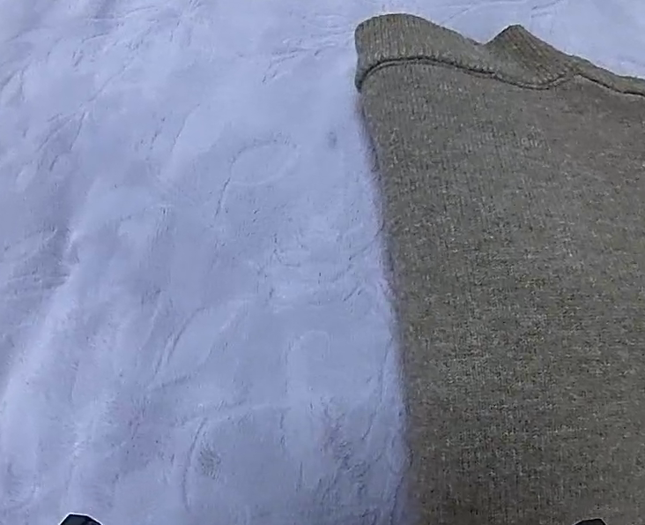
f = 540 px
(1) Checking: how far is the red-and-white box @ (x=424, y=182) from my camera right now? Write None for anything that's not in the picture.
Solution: None
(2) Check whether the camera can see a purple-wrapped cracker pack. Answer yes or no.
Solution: No
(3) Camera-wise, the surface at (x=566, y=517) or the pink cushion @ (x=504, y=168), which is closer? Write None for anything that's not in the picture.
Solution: None
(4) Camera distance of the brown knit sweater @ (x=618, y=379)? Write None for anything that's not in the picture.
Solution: 14.8 centimeters
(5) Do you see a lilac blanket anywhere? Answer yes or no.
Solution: Yes
